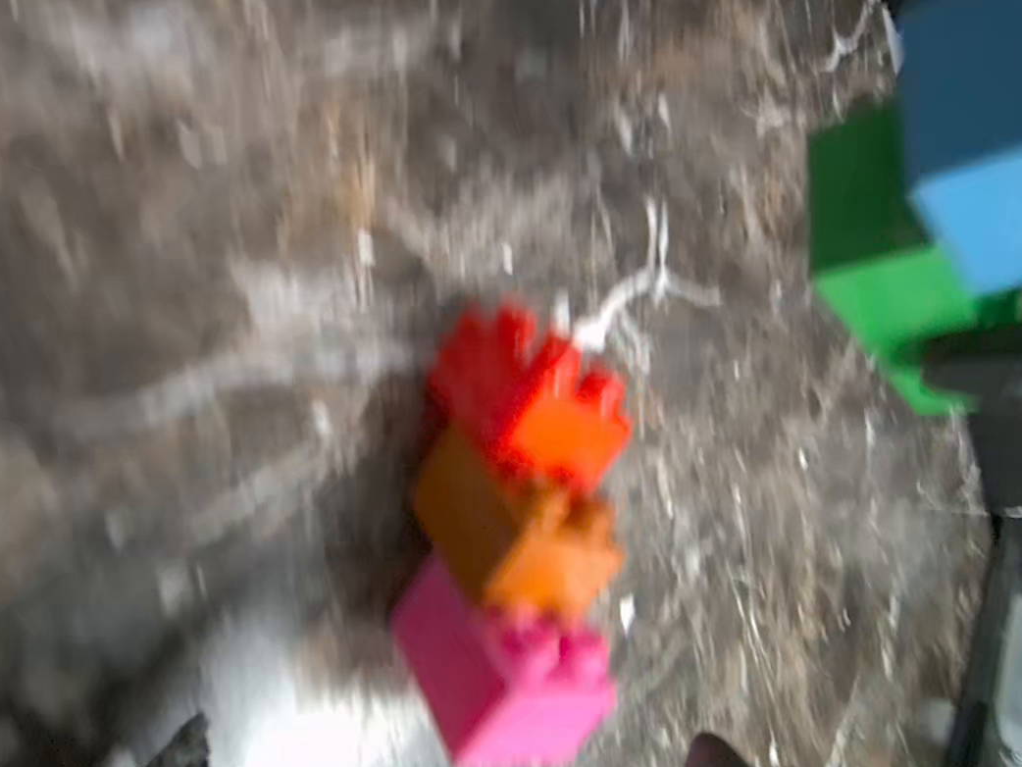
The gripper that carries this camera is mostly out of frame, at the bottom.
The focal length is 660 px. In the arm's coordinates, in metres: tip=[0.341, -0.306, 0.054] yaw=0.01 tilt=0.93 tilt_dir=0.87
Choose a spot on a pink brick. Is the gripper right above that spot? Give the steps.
Pink brick: at (518, 684)
Where the gripper would land: (298, 709)
Error right in the image ≈ 0.022 m
Error up in the image ≈ 0.006 m
Image right, in the arm's axes = (cos(yaw), sin(yaw)) = (cos(0.01), sin(0.01)) = (1.000, 0.010)
Image up, in the arm's axes = (-sin(yaw), cos(yaw)) = (-0.010, 1.000)
Move = error right × image right + error up × image up = 0.022 × (1.000, 0.010) + 0.006 × (-0.010, 1.000) = (0.022, 0.006) m
Target = tip + move = (0.341, -0.306) + (0.022, 0.006) = (0.363, -0.300) m
Distance to move = √(0.022² + 0.006²) = 0.023 m
Lined up (within 0.02 m)? 0.023 ≥ 0.02, so no
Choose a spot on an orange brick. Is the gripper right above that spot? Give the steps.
Orange brick: at (531, 552)
Where the gripper would land: (298, 709)
Error right in the image ≈ 0.027 m
Error up in the image ≈ 0.027 m
Image right, in the arm's axes = (cos(yaw), sin(yaw)) = (cos(0.01), sin(0.01)) = (1.000, 0.010)
Image up, in the arm's axes = (-sin(yaw), cos(yaw)) = (-0.010, 1.000)
Move = error right × image right + error up × image up = 0.027 × (1.000, 0.010) + 0.027 × (-0.010, 1.000) = (0.027, 0.027) m
Target = tip + move = (0.341, -0.306) + (0.027, 0.027) = (0.368, -0.279) m
Distance to move = √(0.027² + 0.027²) = 0.038 m
Lined up (within 0.02 m)? 0.038 ≥ 0.02, so no
